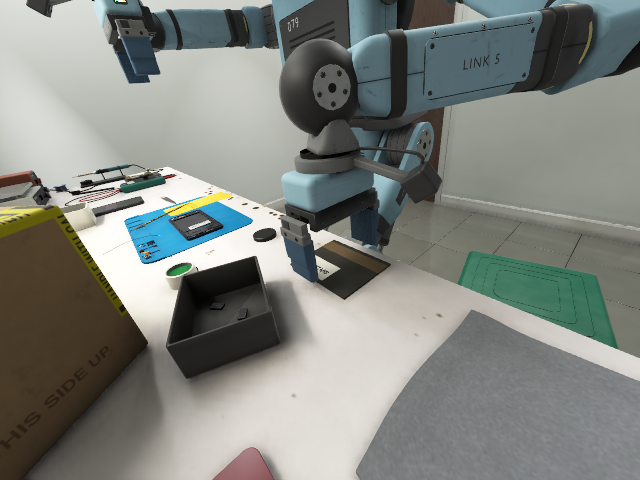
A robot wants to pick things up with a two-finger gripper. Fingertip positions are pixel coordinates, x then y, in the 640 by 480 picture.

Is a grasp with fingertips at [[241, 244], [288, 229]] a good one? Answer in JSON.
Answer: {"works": true}

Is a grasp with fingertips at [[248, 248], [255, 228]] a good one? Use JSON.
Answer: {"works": false, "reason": "slips"}

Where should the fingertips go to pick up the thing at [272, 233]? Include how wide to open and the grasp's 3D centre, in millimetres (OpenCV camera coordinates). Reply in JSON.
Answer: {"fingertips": [[247, 240], [282, 232]], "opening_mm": 60, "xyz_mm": [-94, -6, 429]}

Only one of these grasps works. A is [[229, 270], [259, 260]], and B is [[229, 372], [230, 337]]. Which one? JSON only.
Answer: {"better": "B", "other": "misses"}

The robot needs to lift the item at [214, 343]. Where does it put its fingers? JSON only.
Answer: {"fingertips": [[250, 314], [287, 297]]}

